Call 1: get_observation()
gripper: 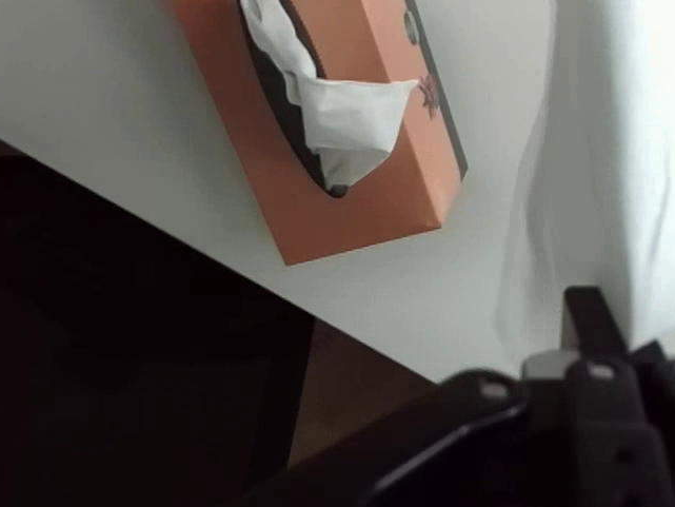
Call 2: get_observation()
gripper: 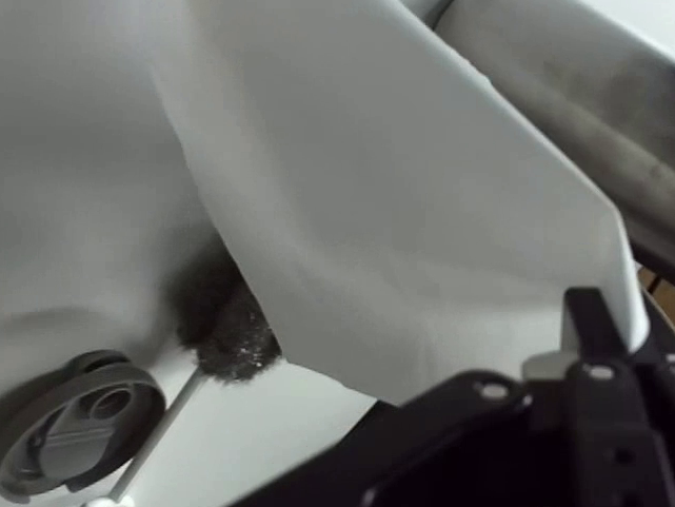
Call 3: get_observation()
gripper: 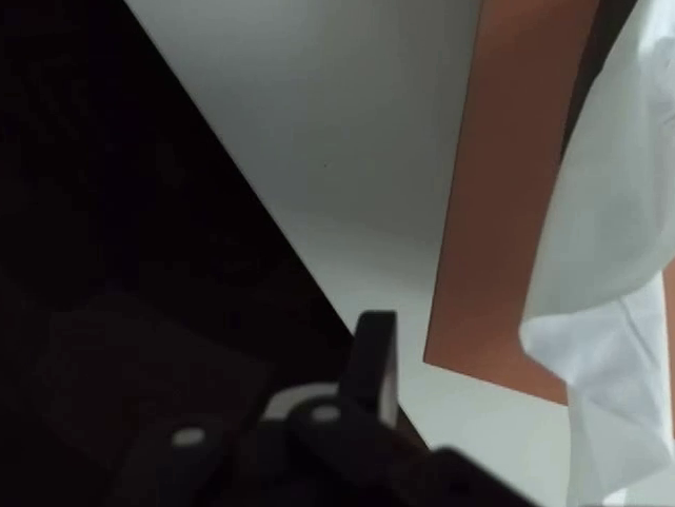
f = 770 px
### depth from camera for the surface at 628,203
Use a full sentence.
The z-distance from the camera to the surface at 628,203 is 0.175 meters.

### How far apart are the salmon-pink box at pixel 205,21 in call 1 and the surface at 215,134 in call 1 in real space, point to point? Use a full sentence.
As the crow flies, the salmon-pink box at pixel 205,21 in call 1 to the surface at 215,134 in call 1 is 0.175 meters.

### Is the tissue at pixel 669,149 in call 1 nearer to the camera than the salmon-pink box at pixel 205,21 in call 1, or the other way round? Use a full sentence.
Between the tissue at pixel 669,149 in call 1 and the salmon-pink box at pixel 205,21 in call 1, the nearer to the camera turns out to be the tissue.

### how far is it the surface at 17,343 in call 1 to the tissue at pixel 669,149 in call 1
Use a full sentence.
The surface at 17,343 in call 1 and the tissue at pixel 669,149 in call 1 are 0.788 meters apart.

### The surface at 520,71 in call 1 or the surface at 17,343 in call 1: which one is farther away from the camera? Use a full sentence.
Out of the surface at 520,71 in call 1 and the surface at 17,343 in call 1, the one further from the camera is the surface at 17,343 in call 1.

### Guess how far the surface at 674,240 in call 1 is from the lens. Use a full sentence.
The surface at 674,240 in call 1 has a depth from the camera of 0.146 meters.

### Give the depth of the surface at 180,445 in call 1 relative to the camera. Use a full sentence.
The distance from the camera to the surface at 180,445 in call 1 is 0.776 meters.

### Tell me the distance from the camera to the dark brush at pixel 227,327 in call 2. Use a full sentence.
In camera coordinates, the dark brush at pixel 227,327 in call 2 has a depth of 0.401 meters.

